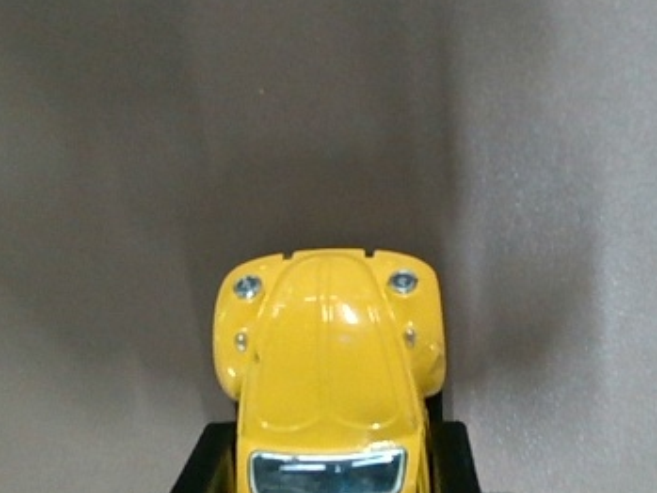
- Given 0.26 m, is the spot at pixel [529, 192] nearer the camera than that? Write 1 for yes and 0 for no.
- 1
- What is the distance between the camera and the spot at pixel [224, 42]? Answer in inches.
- About 5.9 in.
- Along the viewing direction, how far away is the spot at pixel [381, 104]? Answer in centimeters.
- The depth is 15.0 cm.
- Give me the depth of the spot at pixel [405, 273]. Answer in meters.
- The camera is 0.147 m from the spot at pixel [405, 273].
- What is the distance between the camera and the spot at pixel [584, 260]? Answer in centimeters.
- About 15.3 cm.
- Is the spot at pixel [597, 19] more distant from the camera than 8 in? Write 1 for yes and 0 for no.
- 0
